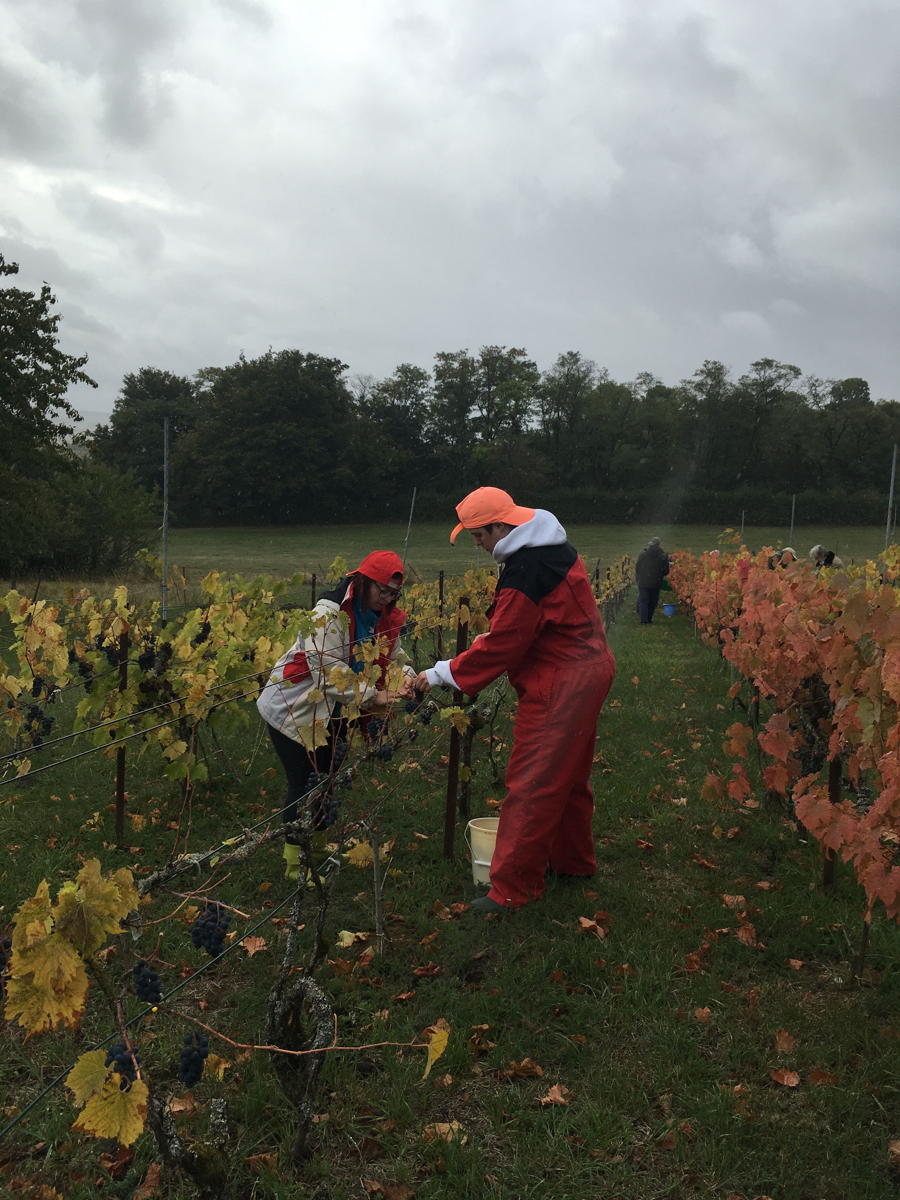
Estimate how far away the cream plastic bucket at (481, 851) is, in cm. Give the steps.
Edges: (483, 817), (483, 885)
Physical size ≈ 30.6 cm
Size in the image = 885 − 817 = 68 px
Focal length ≈ 780 px
Distance = focal length × physical size ÷ size in the image = 780 × 30.6 ÷ 68 = 351.0 cm
